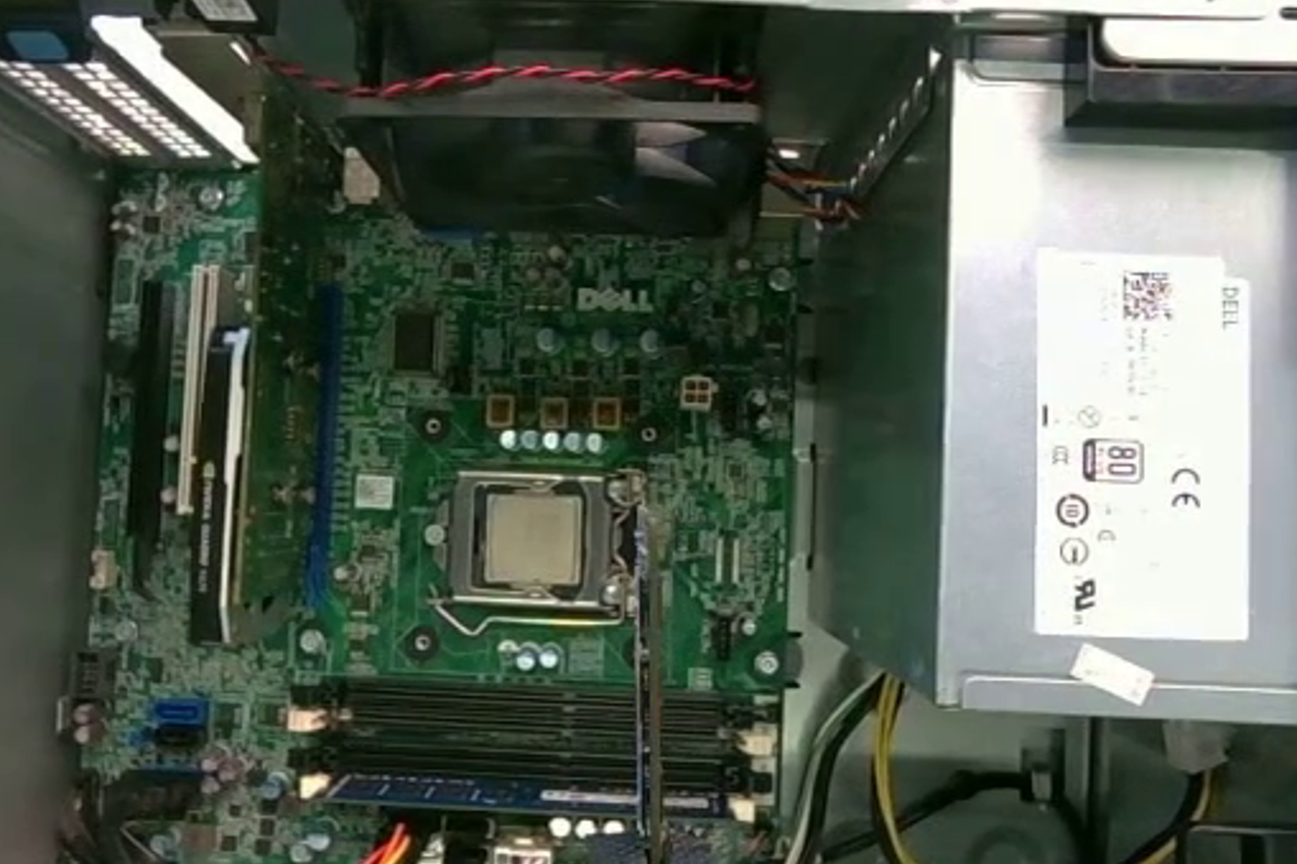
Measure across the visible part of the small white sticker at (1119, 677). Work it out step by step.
Real size ≈ 1.6 cm
Endpoints: (1075, 658), (1147, 690)
Size in pixels = √((1147 - 1075)² + (690 - 658)²) = 79 px
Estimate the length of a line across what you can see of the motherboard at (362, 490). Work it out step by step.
Real size ≈ 24.1 cm
Endpoints: (100, 467), (788, 529)
Size in pixels = √((788 - 100)² + (529 - 467)²) = 691 px
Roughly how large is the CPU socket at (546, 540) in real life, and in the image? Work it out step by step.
Real size ≈ 5.6 cm
Endpoints: (449, 536), (612, 543)
Size in pixels = √((612 - 449)² + (543 - 536)²) = 163 px
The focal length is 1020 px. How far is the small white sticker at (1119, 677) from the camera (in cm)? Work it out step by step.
Distance = focal length × real size / size in pixels = 1020 × 1.6 / 79 = 20.7 cm
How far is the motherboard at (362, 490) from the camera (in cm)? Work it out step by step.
Distance = focal length × real size / size in pixels = 1020 × 24.1 / 691 = 35.6 cm
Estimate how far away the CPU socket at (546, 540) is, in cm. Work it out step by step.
Distance = focal length × real size / size in pixels = 1020 × 5.6 / 163 = 35.0 cm
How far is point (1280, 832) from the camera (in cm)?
19.9
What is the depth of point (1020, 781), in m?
0.347
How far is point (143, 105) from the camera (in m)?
0.303
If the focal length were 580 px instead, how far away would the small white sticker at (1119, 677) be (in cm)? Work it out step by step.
Distance = focal length × real size / size in pixels = 580 × 1.6 / 79 = 11.7 cm
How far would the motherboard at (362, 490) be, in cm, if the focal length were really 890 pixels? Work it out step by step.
Distance = focal length × real size / size in pixels = 890 × 24.1 / 691 = 31.0 cm
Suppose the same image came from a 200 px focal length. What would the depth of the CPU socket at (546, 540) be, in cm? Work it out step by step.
Distance = focal length × real size / size in pixels = 200 × 5.6 / 163 = 6.9 cm
